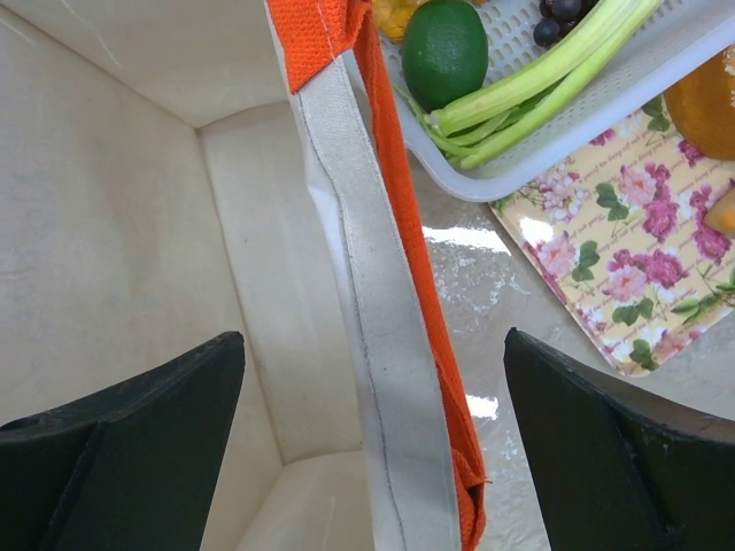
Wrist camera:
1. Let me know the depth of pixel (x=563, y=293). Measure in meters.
~0.387 meters
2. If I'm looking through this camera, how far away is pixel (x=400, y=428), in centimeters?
~16.1 centimeters
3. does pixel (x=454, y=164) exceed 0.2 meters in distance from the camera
Yep
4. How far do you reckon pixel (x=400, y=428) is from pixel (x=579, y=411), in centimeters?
~8.0 centimeters
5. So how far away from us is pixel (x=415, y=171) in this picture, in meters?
~0.390 meters
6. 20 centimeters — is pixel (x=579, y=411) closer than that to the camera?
Yep
